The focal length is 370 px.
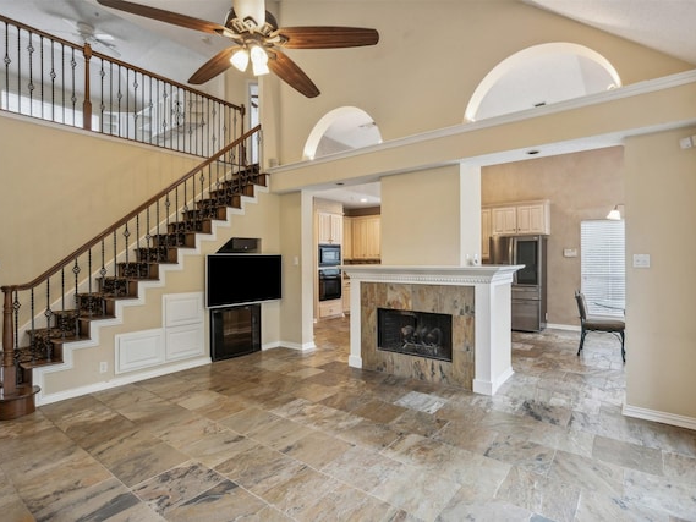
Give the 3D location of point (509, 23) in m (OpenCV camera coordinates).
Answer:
(1.56, -2.29, 3.45)

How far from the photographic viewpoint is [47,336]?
4.03 metres

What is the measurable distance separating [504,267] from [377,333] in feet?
5.66

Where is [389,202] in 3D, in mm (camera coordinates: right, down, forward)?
(517, -718, 4452)

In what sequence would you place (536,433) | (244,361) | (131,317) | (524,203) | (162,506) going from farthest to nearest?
(524,203)
(244,361)
(131,317)
(536,433)
(162,506)

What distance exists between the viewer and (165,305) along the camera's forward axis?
15.1 feet

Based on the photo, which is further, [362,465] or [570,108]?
[570,108]

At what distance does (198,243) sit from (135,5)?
9.41ft

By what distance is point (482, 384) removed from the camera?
143 inches

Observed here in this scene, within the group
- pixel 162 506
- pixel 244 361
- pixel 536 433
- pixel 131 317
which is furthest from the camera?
pixel 244 361

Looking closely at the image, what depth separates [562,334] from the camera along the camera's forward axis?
246 inches

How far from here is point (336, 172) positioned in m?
4.78

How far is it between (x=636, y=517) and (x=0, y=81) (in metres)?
11.1

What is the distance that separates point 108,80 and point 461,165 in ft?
25.8

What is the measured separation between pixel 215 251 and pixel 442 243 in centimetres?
307

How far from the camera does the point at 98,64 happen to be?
760 centimetres

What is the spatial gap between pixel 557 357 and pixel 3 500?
5.52 metres

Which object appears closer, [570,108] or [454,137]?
[570,108]

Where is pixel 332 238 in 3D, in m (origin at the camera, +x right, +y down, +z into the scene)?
(-0.36, -0.51, 8.59)

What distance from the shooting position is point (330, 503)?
2.08 meters

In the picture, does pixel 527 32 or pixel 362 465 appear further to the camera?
pixel 527 32

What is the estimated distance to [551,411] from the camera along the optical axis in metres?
3.19

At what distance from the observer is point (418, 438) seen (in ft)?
9.12
